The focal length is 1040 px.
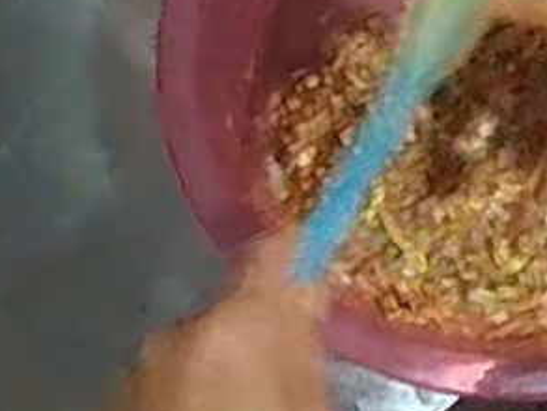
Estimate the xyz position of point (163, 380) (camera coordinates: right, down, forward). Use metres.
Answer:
(-0.034, 0.053, 0.330)

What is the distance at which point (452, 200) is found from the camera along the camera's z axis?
20.29 inches

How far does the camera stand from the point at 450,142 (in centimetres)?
52.3

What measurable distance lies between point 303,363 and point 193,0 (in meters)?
0.217

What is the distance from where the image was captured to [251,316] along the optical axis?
334 millimetres

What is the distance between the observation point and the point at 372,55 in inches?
21.81

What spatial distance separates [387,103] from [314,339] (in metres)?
0.210

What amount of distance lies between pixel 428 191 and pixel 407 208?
0.013 meters

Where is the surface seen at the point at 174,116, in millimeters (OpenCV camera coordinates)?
(-45, -41, 483)

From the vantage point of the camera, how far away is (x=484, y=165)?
517 mm

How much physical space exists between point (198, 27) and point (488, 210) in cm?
16.7

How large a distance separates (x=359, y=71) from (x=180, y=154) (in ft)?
0.406

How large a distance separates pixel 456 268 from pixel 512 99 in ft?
0.307

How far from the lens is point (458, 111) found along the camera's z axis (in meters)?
0.525

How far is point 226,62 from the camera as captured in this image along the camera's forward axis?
52.6cm

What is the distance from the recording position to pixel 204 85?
19.46 inches

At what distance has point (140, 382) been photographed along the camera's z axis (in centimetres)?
33.7

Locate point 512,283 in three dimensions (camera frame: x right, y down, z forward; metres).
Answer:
(0.114, 0.037, 0.495)
